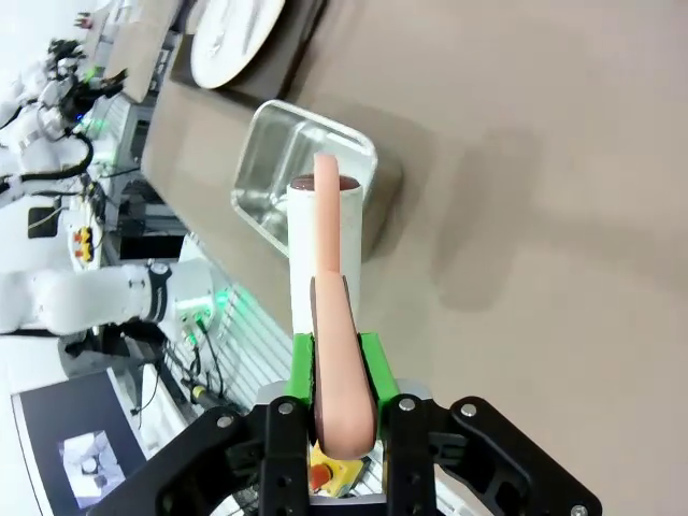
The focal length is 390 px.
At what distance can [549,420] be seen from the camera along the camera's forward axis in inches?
10.24

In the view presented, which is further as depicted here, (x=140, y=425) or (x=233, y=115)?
(x=140, y=425)

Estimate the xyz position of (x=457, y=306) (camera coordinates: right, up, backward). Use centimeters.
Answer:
(9.4, -3.5, -31.7)

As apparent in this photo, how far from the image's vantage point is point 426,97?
33.1cm

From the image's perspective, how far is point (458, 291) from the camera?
31.6cm

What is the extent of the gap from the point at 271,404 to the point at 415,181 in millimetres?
274

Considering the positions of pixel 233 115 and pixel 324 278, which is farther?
pixel 233 115

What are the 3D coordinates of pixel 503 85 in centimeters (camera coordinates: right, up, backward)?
(13.1, 14.9, -28.1)

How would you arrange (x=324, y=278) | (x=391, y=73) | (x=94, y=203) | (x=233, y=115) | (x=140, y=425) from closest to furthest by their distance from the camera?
(x=324, y=278)
(x=391, y=73)
(x=233, y=115)
(x=140, y=425)
(x=94, y=203)

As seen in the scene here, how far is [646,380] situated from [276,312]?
1.304 ft

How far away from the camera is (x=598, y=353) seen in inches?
9.38

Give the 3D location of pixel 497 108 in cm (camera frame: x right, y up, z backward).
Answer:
(12.5, 12.9, -28.7)

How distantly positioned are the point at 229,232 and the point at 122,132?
140.7 cm

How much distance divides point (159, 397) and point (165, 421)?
0.075 meters

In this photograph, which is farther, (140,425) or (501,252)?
(140,425)

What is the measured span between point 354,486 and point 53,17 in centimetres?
495.3

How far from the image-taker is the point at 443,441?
10.0 centimetres

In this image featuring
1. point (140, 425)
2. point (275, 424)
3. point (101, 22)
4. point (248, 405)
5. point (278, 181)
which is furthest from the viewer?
point (101, 22)

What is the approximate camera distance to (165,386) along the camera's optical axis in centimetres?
101.6

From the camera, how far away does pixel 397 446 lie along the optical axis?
0.091 meters

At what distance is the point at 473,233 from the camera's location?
0.306 metres

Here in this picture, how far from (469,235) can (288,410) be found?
0.798 feet

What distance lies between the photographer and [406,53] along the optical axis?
13.44 inches
